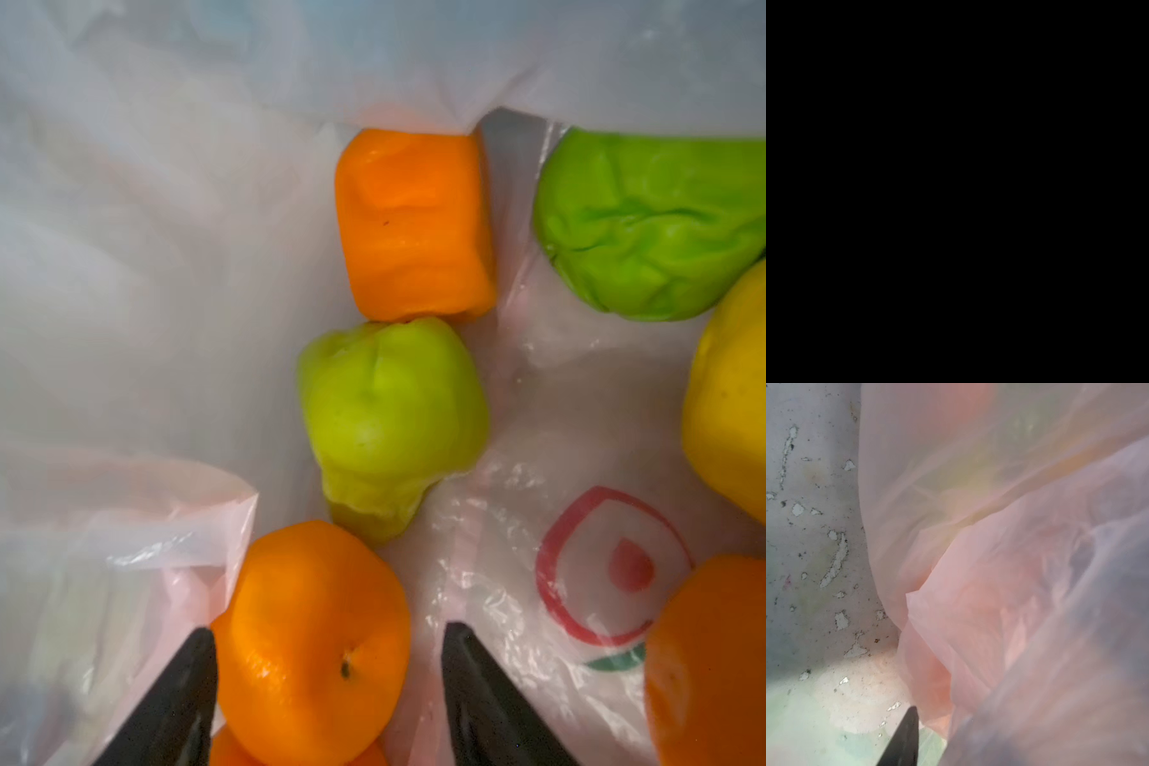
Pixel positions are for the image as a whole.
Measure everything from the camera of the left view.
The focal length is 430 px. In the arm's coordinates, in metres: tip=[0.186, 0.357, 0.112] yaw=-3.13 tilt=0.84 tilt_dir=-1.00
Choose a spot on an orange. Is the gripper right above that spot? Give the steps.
Orange: pixel (313, 616)
Where the gripper would land: (406, 599)
Gap right in the image ≈ -0.018 m
Gap up in the image ≈ -0.002 m
Image right, in the arm's axes = (cos(yaw), sin(yaw)) = (cos(-3.13), sin(-3.13)) = (-1.000, -0.012)
Image up, in the arm's axes = (-sin(yaw), cos(yaw)) = (0.012, -1.000)
Move = gap right · image right + gap up · image up = -0.018 · (-1.000, -0.012) + (-0.002) · (0.012, -1.000) = (0.018, 0.002) m
Goal = tip + move = (0.186, 0.357) + (0.018, 0.002) = (0.204, 0.359) m
Distance to move = √(0.018² + 0.002²) = 0.018 m
Lined up (within 0.02 m)? 0.018 < 0.02, so yes
